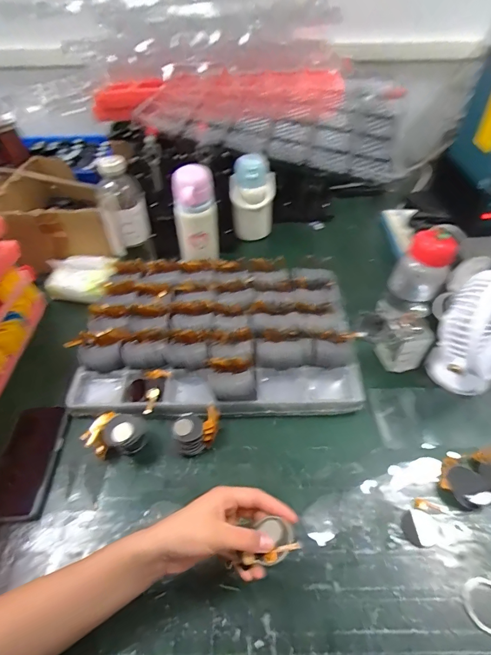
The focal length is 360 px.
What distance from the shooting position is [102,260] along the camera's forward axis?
736 mm

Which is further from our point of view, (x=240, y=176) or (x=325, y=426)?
(x=240, y=176)

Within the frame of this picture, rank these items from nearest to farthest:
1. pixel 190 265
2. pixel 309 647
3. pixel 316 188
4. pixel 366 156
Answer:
1. pixel 309 647
2. pixel 366 156
3. pixel 190 265
4. pixel 316 188

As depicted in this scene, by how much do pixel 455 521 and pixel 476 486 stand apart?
5.6 cm

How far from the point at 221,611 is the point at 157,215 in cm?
72.9

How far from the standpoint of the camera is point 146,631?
15.02 inches

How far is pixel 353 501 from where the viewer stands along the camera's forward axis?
465 millimetres

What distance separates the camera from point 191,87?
0.689 meters

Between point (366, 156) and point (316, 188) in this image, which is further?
point (316, 188)

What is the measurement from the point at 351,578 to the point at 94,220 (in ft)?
2.340

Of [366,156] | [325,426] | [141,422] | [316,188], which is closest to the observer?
[141,422]

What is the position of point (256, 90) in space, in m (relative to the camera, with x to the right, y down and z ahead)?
(0.021, -0.471, 0.717)

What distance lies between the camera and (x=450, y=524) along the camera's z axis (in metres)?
0.446

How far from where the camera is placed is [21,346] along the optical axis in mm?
633

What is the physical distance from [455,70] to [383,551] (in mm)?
1095

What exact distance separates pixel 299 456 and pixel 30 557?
0.357 m

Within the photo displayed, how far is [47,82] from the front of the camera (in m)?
1.092

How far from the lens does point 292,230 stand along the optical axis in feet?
2.941

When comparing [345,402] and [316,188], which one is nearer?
[345,402]

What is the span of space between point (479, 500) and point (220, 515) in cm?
34.0

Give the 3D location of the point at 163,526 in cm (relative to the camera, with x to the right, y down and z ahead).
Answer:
(-8.2, 19.7, 35.6)

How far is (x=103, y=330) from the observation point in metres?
0.601

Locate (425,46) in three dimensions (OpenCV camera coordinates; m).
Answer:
(0.431, -0.672, 0.861)
